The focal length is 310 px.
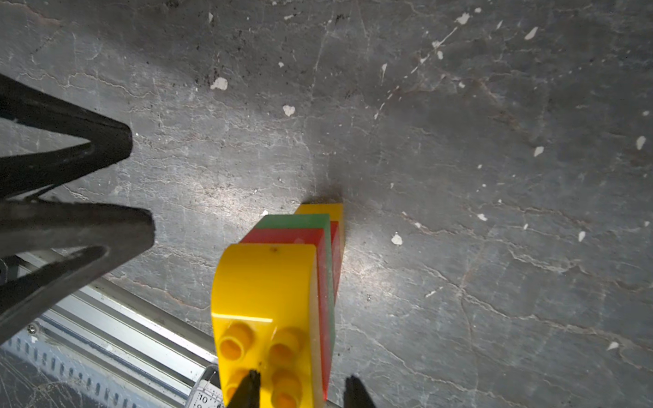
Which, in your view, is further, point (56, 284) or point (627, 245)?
point (627, 245)

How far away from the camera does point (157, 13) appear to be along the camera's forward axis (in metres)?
0.21

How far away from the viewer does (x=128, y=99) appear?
223mm

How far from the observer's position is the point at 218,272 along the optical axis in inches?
3.89

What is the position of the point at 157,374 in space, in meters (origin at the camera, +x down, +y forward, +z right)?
(0.155, 0.285, -0.165)

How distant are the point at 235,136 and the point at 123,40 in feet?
0.33

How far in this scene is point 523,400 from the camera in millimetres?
240

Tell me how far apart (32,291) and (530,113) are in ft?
0.81

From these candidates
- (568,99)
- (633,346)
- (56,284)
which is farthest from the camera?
(633,346)

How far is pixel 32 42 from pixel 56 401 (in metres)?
0.34

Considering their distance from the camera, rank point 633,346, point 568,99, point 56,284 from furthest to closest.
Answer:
point 633,346, point 568,99, point 56,284

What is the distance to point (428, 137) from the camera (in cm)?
20.3

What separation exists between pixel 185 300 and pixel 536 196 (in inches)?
10.79

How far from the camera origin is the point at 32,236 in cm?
7.8

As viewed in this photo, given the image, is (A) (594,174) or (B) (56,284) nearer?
(B) (56,284)

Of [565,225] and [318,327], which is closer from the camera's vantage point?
[318,327]

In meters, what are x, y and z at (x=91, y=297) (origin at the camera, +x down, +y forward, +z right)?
(0.083, 0.275, -0.223)

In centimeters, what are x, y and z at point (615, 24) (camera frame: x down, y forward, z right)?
(-8.8, 17.8, 15.2)

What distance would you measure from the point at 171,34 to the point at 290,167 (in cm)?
11.6

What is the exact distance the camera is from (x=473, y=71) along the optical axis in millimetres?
191

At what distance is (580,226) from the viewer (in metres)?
0.20

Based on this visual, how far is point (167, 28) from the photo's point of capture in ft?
0.68

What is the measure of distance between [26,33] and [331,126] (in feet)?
0.79
